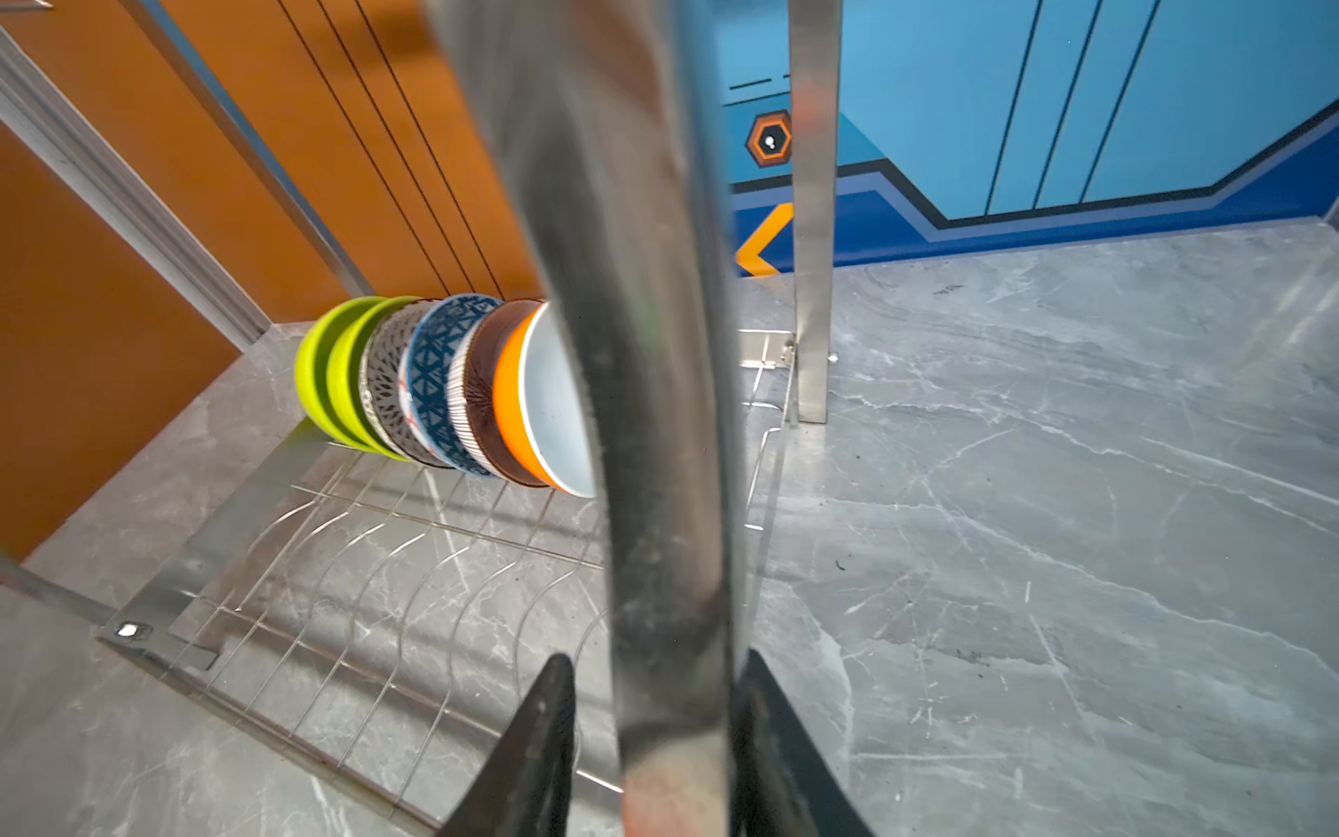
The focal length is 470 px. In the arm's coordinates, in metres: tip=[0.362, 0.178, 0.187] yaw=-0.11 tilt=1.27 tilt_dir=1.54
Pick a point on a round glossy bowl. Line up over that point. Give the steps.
Round glossy bowl: pixel (318, 344)
Going straight down, the gripper lands at: (752, 815)
Error right in the picture ≈ -0.248 m
Error up in the picture ≈ 0.221 m
Picture right, in the arm's axes = (cos(yaw), sin(yaw)) = (cos(-0.11), sin(-0.11)) = (0.994, -0.110)
Picture up, in the arm's axes = (-sin(yaw), cos(yaw)) = (0.110, 0.994)
Move = error right * picture right + error up * picture up = -0.248 * (0.994, -0.110) + 0.221 * (0.110, 0.994) = (-0.222, 0.247) m
New position = tip + move = (0.362, 0.178) + (-0.222, 0.247) = (0.140, 0.425) m
Length of the move = sqrt((-0.222)^2 + 0.247^2) = 0.332 m
Lined up already (within 0.02 m)? 0.332 >= 0.02, so no
